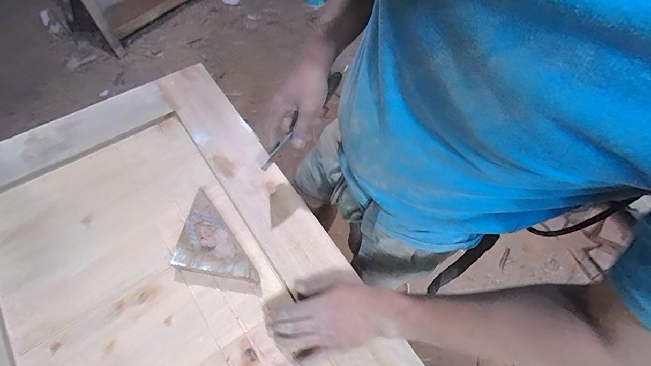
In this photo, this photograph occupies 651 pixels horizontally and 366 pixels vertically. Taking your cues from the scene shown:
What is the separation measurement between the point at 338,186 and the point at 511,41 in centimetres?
46.0

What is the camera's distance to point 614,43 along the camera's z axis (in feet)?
0.508

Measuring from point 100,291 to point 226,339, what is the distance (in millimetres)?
209

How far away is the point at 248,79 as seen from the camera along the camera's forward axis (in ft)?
7.243

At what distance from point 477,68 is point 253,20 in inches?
107.74

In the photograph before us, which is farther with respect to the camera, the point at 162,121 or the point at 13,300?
the point at 162,121

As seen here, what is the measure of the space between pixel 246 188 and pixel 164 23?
2.366m

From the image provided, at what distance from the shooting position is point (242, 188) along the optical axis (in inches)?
23.23

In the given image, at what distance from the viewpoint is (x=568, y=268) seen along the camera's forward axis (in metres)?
1.357

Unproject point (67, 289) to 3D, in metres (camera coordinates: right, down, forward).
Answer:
(-0.394, 0.163, 0.499)

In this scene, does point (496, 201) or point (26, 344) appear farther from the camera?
point (26, 344)

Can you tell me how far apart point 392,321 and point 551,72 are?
1.073ft

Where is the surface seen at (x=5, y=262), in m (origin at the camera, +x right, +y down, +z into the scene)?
(-0.496, 0.125, 0.509)

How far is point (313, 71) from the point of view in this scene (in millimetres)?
481

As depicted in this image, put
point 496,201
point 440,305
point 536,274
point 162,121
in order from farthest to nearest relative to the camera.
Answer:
1. point 536,274
2. point 162,121
3. point 440,305
4. point 496,201

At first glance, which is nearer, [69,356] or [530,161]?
[530,161]

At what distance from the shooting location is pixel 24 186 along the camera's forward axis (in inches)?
22.86

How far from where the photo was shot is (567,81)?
175 mm

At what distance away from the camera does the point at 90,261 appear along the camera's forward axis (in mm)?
520

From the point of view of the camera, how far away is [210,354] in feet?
1.524

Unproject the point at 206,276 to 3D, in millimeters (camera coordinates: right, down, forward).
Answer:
(-188, 149, 515)

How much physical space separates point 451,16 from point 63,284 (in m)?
0.621

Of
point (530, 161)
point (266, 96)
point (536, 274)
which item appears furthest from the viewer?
point (266, 96)
